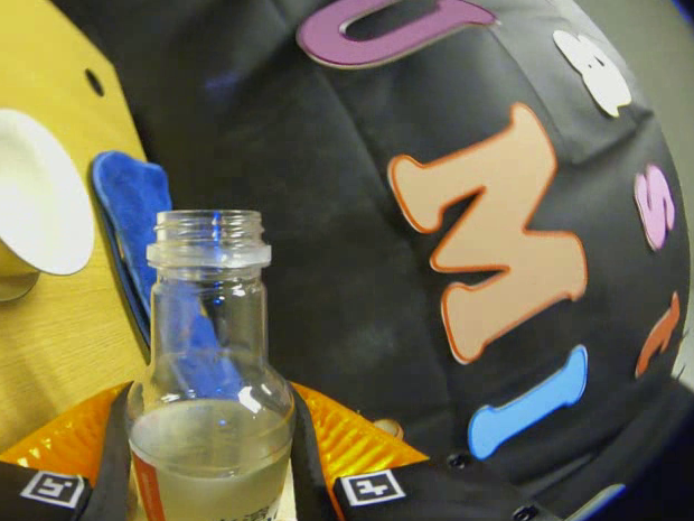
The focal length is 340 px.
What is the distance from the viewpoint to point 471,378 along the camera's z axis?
0.540m

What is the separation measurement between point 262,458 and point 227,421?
0.79 inches

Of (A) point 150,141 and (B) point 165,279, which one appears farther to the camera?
(A) point 150,141

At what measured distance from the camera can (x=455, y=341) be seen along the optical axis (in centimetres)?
52.5

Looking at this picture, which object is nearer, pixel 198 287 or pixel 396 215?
pixel 198 287

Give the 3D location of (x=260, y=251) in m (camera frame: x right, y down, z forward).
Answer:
(-0.026, -0.003, 0.101)

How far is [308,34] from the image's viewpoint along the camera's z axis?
1.486 feet

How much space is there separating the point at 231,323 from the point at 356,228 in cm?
41.7

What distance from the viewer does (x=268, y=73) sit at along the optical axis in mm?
472

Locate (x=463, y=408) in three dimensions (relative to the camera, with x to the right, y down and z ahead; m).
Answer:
(0.260, 0.304, 0.544)

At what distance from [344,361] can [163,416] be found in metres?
0.441

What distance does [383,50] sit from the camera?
0.459m

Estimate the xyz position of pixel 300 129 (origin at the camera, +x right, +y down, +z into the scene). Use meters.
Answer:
(-0.059, -0.228, 0.488)

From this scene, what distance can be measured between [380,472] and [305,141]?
49.8cm

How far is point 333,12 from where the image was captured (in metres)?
0.438

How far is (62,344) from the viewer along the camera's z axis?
167 mm

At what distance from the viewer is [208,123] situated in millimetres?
474

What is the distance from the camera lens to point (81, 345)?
18.7 cm

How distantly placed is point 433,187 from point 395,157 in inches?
3.08

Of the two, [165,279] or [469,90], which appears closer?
[165,279]

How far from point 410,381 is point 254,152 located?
0.485 meters
